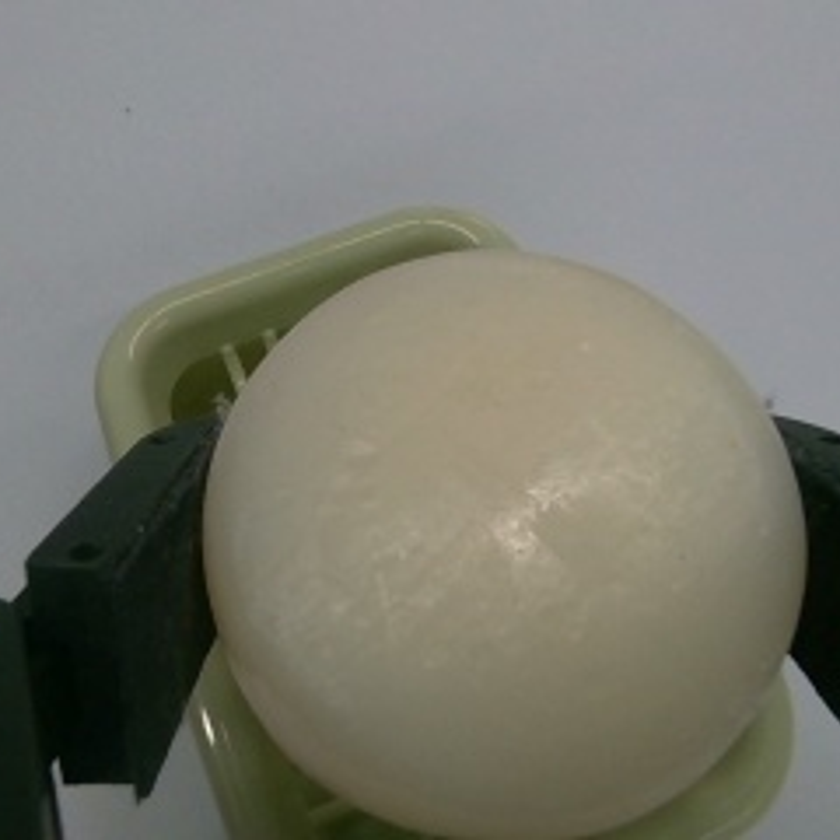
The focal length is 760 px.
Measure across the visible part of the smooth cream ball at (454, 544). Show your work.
Real size ~ 5.6 cm
Edge pixels: (204, 544), (803, 544)
Apparent size = 803 - 204 = 599 px
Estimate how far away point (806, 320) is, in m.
0.177
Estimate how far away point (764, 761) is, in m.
0.109
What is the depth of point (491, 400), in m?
0.068
